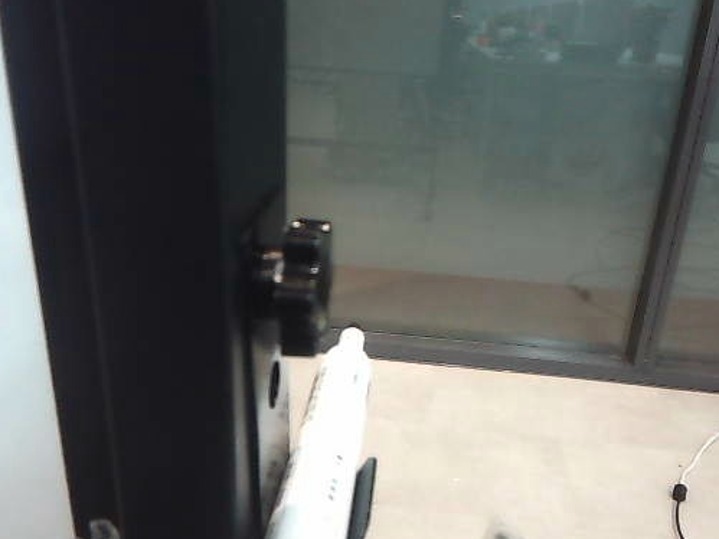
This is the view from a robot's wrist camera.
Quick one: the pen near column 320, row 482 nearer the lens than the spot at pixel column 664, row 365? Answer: yes
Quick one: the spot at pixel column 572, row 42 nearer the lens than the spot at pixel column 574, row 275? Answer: yes
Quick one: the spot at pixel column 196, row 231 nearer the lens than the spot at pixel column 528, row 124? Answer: yes
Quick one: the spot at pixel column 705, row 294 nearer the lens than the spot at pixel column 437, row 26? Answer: no
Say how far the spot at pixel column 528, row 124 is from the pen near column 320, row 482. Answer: 1.59 m
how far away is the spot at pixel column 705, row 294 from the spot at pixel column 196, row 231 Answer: 1.94 m
